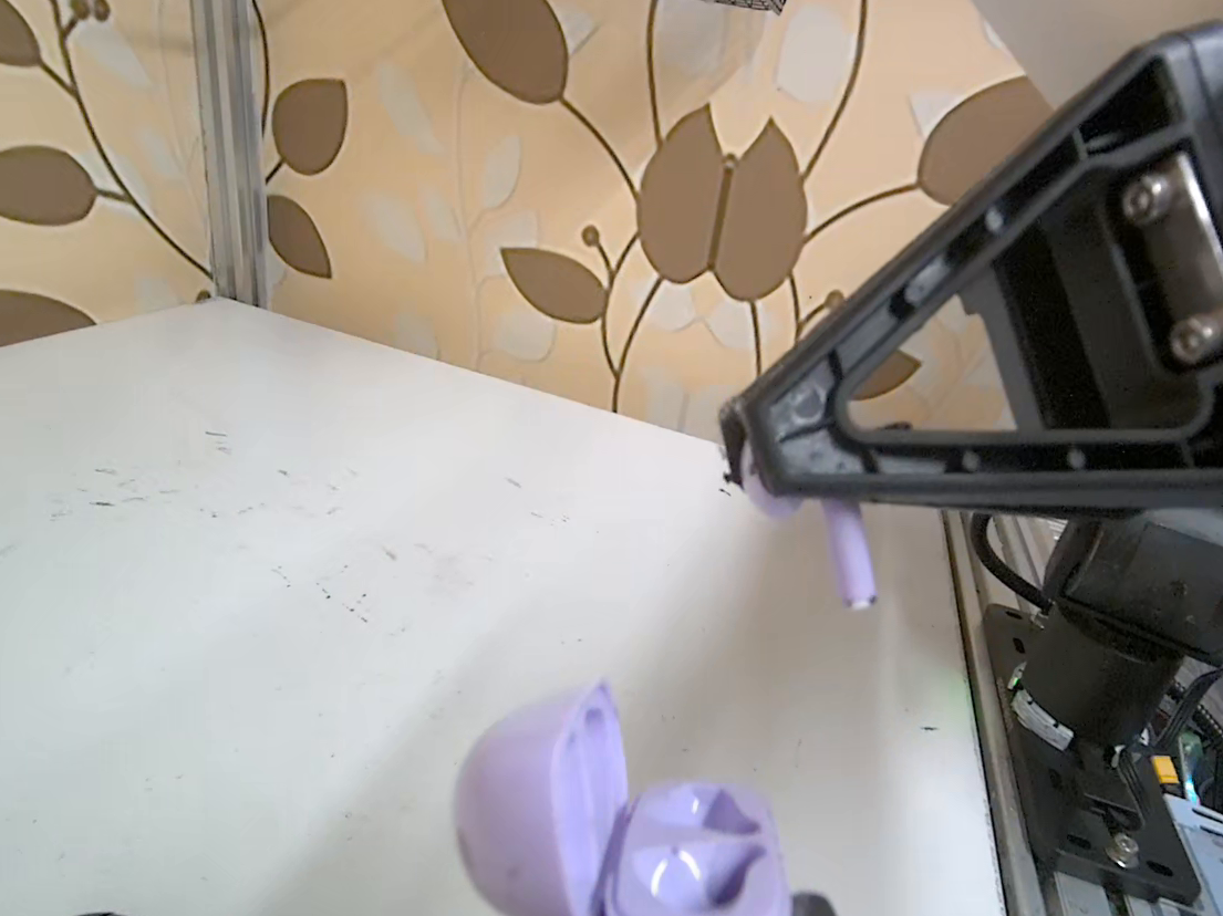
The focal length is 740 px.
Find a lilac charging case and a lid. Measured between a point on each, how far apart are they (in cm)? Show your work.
Lilac charging case: pixel (660, 870), depth ≈ 8.1 cm
Lid: pixel (541, 782), depth ≈ 7.9 cm
Gap in the image plane ≈ 1.6 cm
Depth gap = 8.1 - 7.9 = 0.2 cm
Distance = √(gap in the image plane² + depth gap²) = √(1.6² + 0.2²) = 1.6 cm
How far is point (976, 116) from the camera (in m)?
0.580
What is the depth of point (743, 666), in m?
0.398
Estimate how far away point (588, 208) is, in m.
0.675
